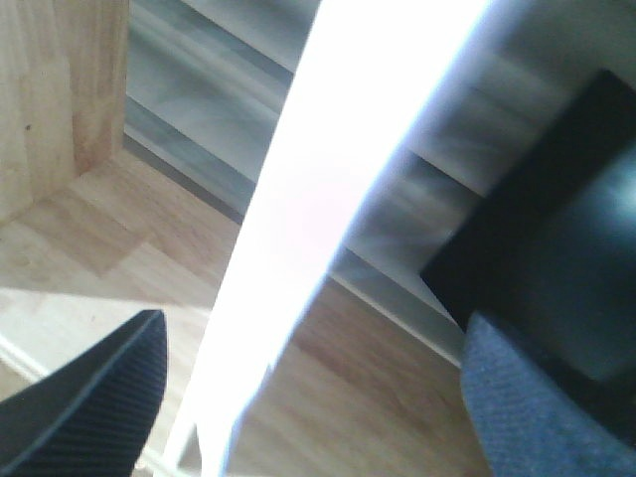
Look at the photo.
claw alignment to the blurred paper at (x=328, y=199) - 0 centimetres to the right, then 4 centimetres up
